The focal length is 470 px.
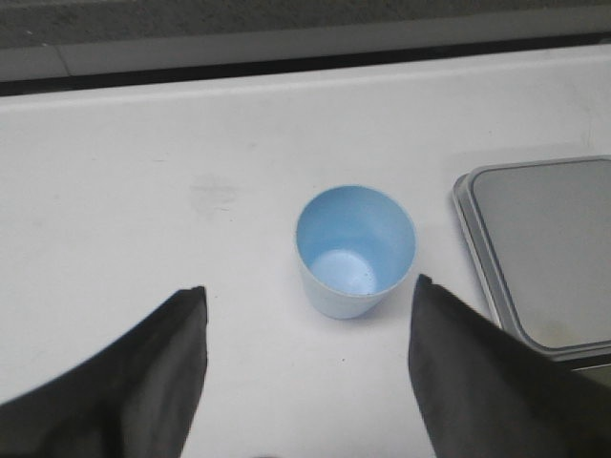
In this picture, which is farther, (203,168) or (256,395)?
(203,168)

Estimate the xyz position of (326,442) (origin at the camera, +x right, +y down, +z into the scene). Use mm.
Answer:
(13, 151, 304)

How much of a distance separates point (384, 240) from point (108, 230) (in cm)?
21.4

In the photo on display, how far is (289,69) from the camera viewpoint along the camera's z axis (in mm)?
470

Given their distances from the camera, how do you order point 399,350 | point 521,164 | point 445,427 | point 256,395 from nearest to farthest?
point 445,427 → point 256,395 → point 399,350 → point 521,164

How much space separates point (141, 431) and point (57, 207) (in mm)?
346

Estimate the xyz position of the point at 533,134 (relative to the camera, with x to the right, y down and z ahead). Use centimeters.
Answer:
(20.9, -6.8, 43.5)

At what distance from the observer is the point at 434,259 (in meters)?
0.37

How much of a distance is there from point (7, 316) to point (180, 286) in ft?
0.39

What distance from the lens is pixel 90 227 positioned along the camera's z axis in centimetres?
37.0

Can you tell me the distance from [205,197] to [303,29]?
181 mm

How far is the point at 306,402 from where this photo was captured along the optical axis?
1.033ft

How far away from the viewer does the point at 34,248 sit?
35.9cm

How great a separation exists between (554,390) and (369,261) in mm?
297

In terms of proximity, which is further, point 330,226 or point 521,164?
point 521,164

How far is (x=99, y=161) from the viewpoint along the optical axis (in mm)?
401

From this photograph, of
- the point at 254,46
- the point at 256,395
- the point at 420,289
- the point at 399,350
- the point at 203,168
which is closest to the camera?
the point at 420,289

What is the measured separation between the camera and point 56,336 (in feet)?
1.07

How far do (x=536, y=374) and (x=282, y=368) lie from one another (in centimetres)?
26.9

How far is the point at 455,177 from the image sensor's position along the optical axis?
1.341ft

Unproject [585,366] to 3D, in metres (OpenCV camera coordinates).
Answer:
(0.186, 0.106, 0.314)

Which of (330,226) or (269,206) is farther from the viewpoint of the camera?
(269,206)

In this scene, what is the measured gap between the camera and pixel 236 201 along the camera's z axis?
38.9cm
